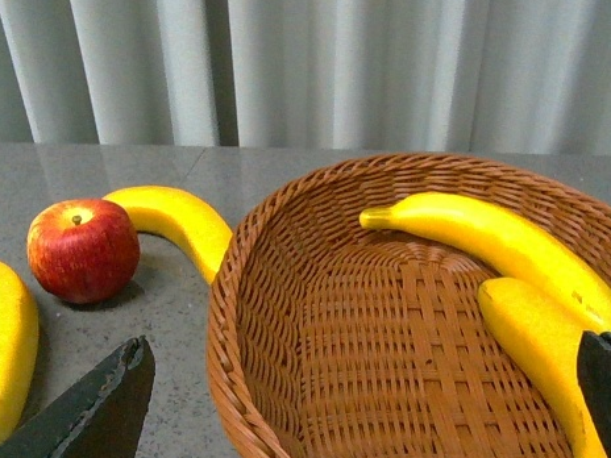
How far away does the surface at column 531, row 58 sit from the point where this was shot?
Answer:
about 0.598 m
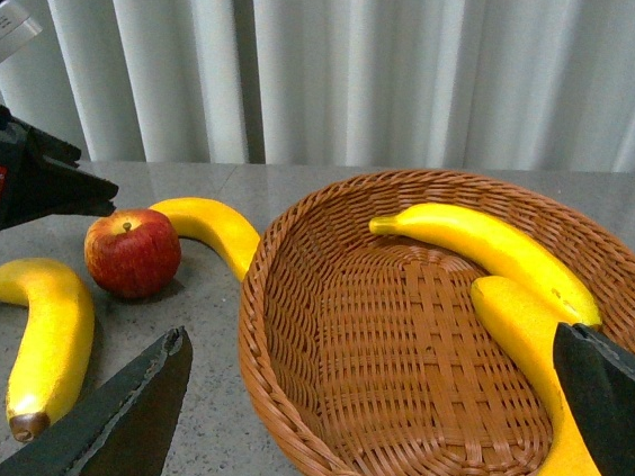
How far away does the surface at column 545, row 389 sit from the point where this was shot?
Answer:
about 0.242 m
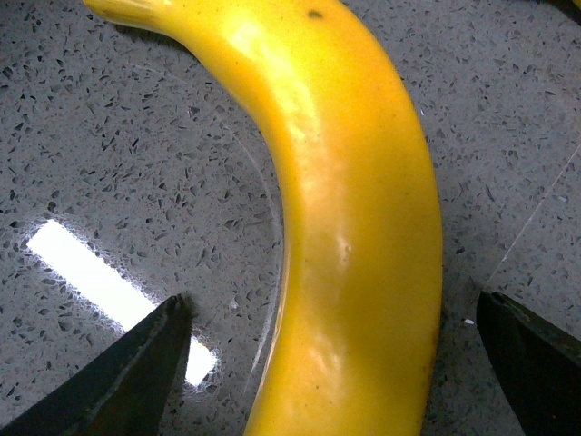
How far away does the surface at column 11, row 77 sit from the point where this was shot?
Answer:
about 0.112 m
